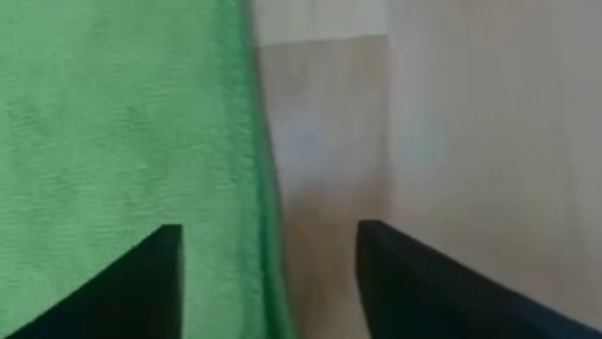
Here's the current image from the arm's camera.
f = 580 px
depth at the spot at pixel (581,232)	11.8 cm
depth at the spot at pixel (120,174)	14.2 cm
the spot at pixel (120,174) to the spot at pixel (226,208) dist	3.0 cm
